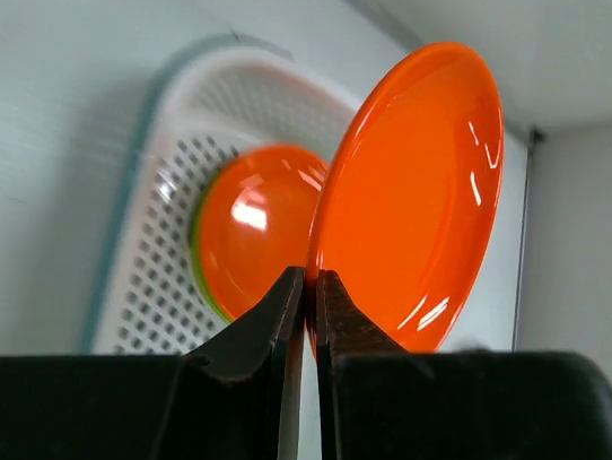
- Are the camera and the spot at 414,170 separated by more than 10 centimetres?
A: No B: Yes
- B
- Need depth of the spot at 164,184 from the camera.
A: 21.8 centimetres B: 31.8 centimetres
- B
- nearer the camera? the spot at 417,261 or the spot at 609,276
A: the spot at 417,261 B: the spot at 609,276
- A
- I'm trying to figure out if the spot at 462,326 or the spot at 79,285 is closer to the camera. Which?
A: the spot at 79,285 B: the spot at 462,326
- A
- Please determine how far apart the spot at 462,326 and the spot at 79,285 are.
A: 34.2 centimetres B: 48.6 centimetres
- B
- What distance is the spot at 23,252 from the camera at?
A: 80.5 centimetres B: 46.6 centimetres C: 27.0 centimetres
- C
